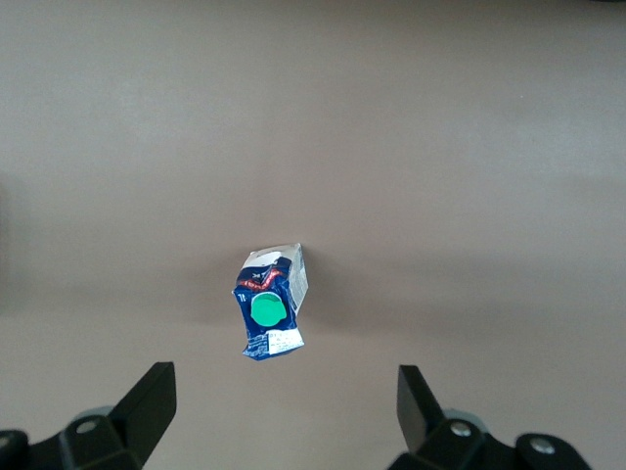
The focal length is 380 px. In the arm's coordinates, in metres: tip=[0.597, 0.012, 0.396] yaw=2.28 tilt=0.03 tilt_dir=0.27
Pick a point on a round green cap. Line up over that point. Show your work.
Round green cap: at (268, 308)
Spot straight below the gripper: (308, 239)
Offset right in the image ≈ -0.036 m
Offset up in the image ≈ -0.039 m
Image right, in the arm's axes = (cos(yaw), sin(yaw)) = (cos(2.28), sin(2.28)) = (-0.651, 0.759)
Image up, in the arm's axes = (-sin(yaw), cos(yaw)) = (-0.759, -0.651)
Move = offset right · image right + offset up · image up = -0.036 · (-0.651, 0.759) + (-0.039) · (-0.759, -0.651) = (0.053, -0.002) m
New position = tip + move = (0.597, 0.012) + (0.053, -0.002) = (0.650, 0.010) m
Length of the move = √(0.053² + (-0.002)²) = 0.053 m
Lined up before moving (within 0.02 m)? 0.053 ≥ 0.02, so no
